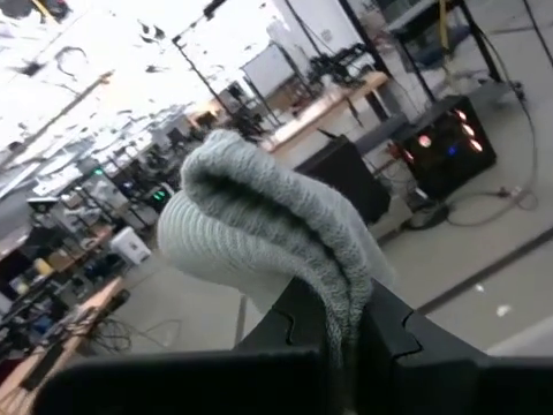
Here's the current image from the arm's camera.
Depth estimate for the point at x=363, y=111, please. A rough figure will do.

It's about 270 centimetres away.

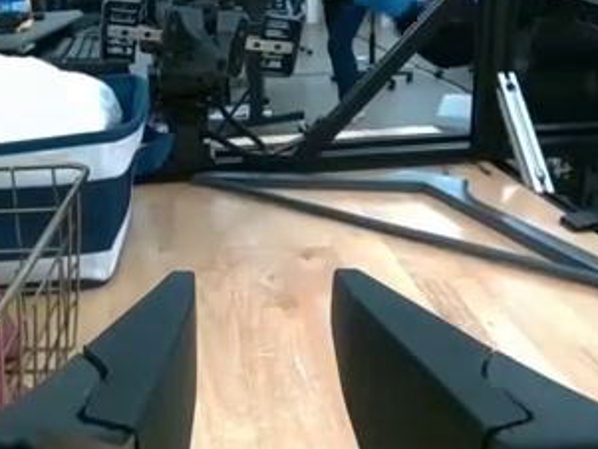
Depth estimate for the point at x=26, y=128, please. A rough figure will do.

It's about 46 centimetres away.

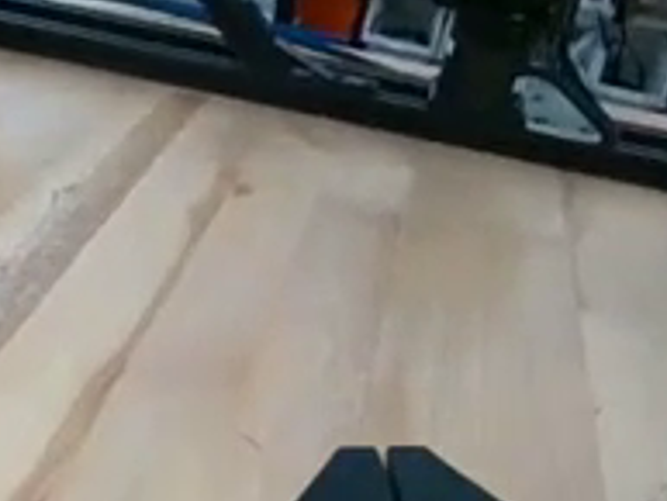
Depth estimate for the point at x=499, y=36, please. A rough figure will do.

It's about 72 centimetres away.

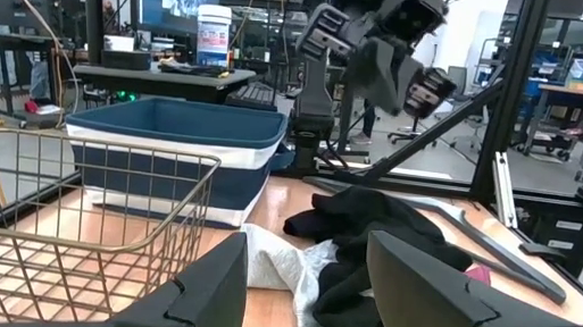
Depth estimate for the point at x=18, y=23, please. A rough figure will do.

It's about 379 centimetres away.

